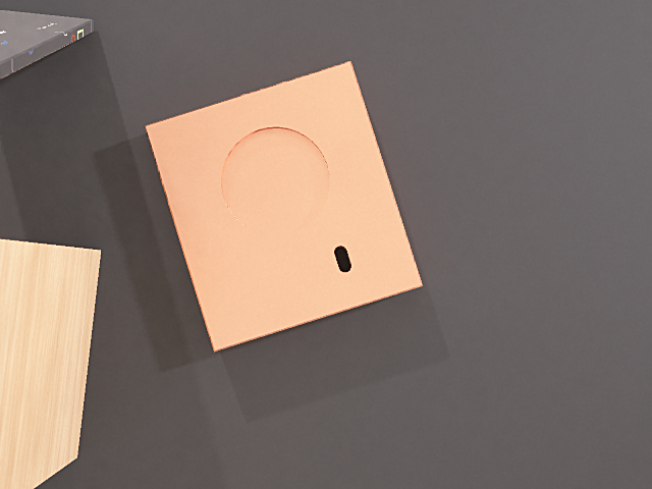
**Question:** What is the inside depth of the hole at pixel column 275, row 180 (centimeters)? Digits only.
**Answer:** 0.3

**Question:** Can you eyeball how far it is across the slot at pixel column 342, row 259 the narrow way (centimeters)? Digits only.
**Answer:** 0.4

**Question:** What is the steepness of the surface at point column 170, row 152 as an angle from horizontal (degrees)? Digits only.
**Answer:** 0

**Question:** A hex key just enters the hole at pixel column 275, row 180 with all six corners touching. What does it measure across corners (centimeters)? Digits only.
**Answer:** 3.6

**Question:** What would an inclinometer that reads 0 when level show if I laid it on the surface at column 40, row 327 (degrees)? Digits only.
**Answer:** 90

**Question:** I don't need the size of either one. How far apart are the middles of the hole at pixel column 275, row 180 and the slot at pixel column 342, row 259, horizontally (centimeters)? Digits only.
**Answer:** 3.4

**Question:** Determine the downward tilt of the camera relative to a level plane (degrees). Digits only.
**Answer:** 88

